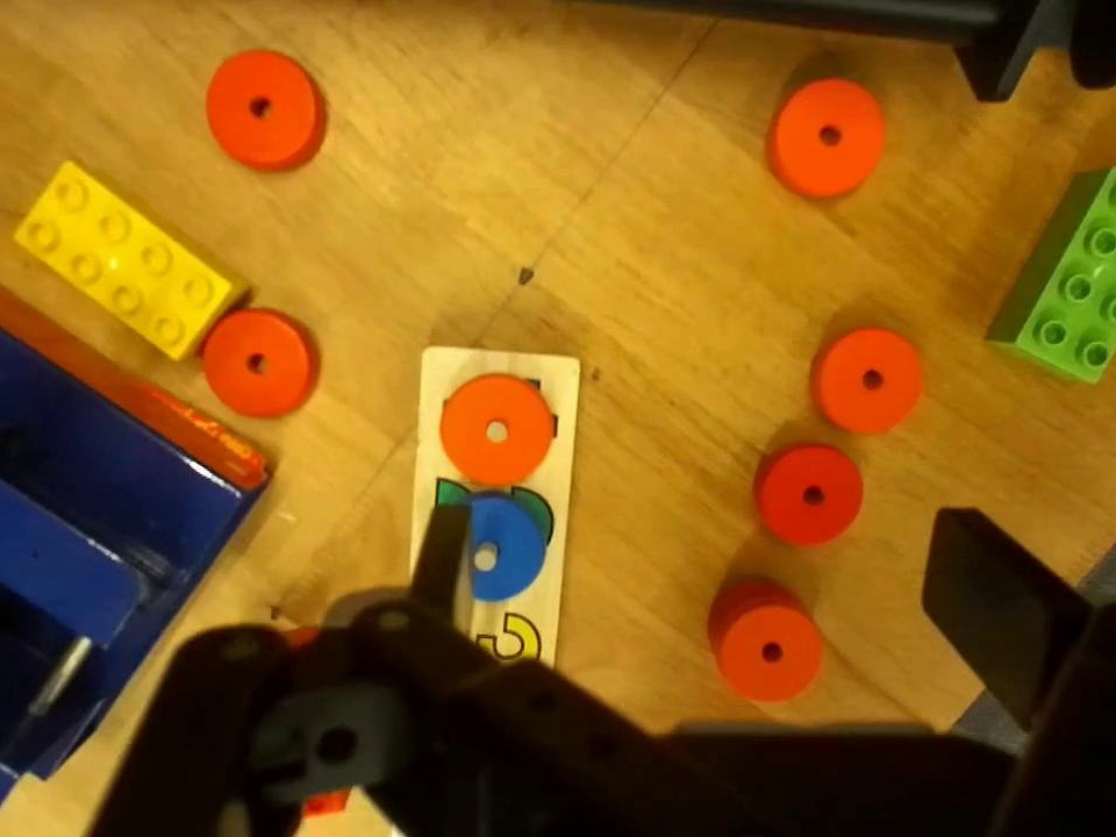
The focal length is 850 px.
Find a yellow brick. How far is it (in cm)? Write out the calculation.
Pixel: (127, 258)
Opposite edges: (37, 199), (213, 324)
Span in pixels = √((213 − 37)² + (324 − 199)²) = 216 px
True span ≈ 6.6 cm
Distance from the camera = focal length × true span ÷ span in pixels = 850 × 6.6 ÷ 216 = 26.0 cm
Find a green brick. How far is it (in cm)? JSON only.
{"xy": [1094, 276], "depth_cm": 27.6}
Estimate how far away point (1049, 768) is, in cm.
8.0
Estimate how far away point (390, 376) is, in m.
0.296
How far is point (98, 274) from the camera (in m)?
0.270
